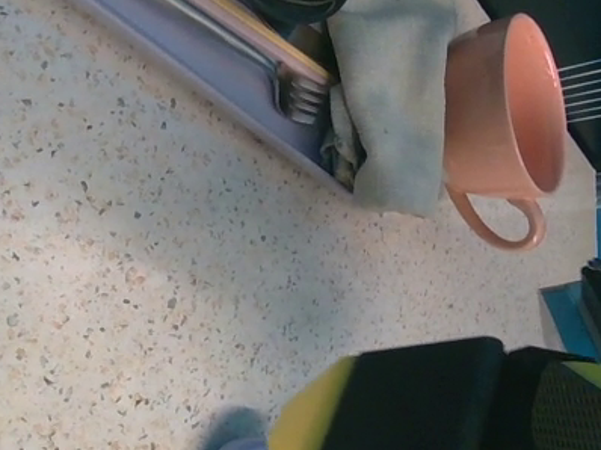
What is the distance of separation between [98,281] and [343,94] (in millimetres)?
160

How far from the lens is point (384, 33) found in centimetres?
31.5

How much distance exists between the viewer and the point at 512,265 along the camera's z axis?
0.54 metres

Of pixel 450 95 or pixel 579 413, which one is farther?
pixel 450 95

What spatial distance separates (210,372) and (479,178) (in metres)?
0.21

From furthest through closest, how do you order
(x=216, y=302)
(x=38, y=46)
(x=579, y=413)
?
1. (x=216, y=302)
2. (x=38, y=46)
3. (x=579, y=413)

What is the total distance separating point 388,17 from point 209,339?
0.20m

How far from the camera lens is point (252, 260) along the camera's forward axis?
27.8cm

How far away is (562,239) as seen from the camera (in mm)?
665

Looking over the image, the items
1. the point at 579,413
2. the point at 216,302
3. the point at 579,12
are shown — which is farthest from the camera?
the point at 579,12

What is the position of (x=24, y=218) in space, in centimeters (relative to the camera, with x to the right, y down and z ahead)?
(-9.3, -0.2, 19.1)

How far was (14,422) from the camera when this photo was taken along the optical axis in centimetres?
18.5

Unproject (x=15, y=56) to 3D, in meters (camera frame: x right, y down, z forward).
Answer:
(-0.098, -0.058, 0.190)

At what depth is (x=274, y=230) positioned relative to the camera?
0.956 ft

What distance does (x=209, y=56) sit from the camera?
10.07 inches

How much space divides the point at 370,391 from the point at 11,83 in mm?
151

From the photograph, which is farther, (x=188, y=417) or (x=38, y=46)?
(x=188, y=417)

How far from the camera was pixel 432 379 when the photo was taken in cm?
15.4

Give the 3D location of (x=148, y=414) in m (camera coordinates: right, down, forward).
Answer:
(-0.058, 0.072, 0.227)

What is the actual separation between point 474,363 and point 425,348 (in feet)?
0.04

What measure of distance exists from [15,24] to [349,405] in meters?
0.16

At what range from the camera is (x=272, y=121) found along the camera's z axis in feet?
0.95

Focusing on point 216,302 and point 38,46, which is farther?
point 216,302
